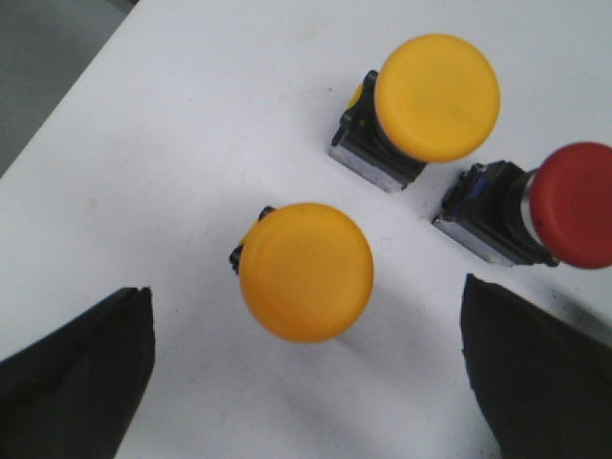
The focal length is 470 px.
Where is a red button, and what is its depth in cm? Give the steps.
Position in the image: (570, 198)
Edges: (570, 144), (570, 263)
Size in the image = 263 − 144 = 119 px
Real size ≈ 3.6 cm
Depth = focal length × real size / size in the image = 470 × 3.6 / 119 = 14.2 cm
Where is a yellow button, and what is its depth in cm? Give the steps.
Position in the image: (436, 90)
Edges: (437, 34), (437, 161)
Size in the image = 161 − 34 = 127 px
Real size ≈ 3.8 cm
Depth = focal length × real size / size in the image = 470 × 3.8 / 127 = 14.1 cm
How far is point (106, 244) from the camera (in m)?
0.196
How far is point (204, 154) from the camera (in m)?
0.205
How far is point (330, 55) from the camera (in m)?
0.216
